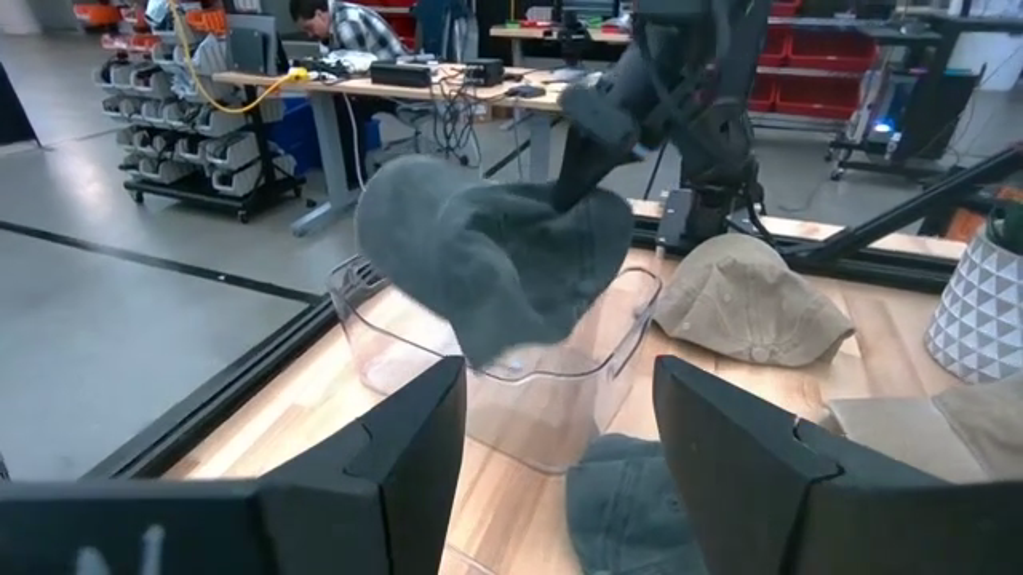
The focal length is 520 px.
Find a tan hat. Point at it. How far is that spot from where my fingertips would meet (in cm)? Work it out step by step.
Where the fingertips would meet: pixel (563, 383), depth ≈ 11.0 cm
Tan hat: pixel (740, 305), depth ≈ 54.2 cm
Ahead = object depth - fingertip depth = 54.2 - 11.0 = 43.2 cm
Right of the fingertips ≈ 22.6 cm
Down from the fingertips ≈ -0.6 cm
Total distance = sqrt(ahead^2 + right^2 + down^2) = sqrt(43.2^2 + 22.6^2 + (-0.6)^2) = 48.8 cm
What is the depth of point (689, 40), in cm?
35.4
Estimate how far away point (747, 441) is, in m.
0.07
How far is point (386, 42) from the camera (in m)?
2.69
